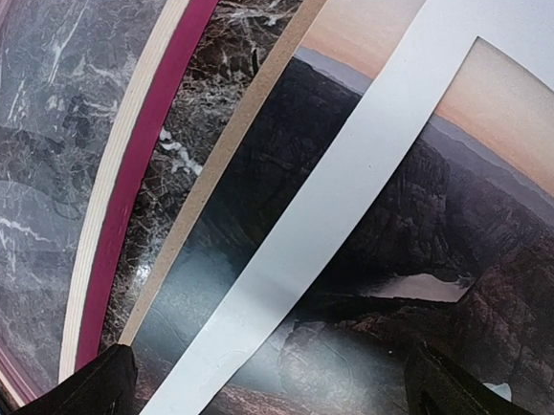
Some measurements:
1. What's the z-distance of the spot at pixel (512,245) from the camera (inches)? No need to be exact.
4
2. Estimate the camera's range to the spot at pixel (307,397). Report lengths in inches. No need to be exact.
5
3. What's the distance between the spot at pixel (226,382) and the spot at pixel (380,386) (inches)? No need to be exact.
3
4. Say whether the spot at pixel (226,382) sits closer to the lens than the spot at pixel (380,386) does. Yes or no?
no
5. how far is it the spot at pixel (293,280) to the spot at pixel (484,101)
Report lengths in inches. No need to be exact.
4
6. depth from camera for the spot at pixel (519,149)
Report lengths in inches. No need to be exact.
4
